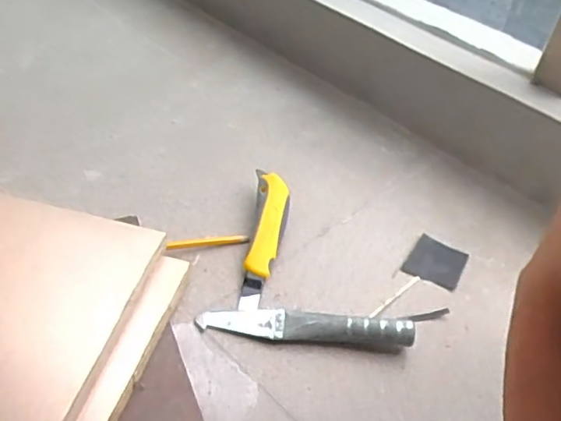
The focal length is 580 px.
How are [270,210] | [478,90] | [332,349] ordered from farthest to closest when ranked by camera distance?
1. [478,90]
2. [270,210]
3. [332,349]

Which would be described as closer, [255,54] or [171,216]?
[171,216]

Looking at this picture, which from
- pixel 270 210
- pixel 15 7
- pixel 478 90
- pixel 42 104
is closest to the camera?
pixel 270 210

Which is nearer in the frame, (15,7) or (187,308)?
(187,308)

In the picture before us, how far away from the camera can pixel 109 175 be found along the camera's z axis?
712mm

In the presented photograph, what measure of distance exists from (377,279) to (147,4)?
73.8 centimetres

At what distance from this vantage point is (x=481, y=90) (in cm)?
73.5

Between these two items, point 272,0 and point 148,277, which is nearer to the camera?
point 148,277

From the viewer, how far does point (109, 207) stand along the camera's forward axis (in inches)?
26.40

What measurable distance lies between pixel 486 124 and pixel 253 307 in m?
0.40

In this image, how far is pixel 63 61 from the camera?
2.976 ft

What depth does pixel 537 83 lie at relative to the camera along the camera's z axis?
2.379ft

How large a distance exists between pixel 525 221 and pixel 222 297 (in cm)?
39.9

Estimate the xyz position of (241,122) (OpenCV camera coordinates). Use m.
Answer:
(-0.055, -0.122, 0.803)

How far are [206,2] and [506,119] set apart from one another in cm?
58.9

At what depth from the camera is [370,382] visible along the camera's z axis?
527mm

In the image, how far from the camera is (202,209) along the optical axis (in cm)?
68.2

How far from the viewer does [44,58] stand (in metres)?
0.91

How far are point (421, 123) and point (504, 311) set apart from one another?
0.30 metres

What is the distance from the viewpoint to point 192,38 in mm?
986

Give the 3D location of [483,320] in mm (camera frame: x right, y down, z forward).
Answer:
(210, 114, 595)

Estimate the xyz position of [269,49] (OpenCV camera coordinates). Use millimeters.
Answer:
(-18, -272, 973)

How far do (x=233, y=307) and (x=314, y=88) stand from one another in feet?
1.45
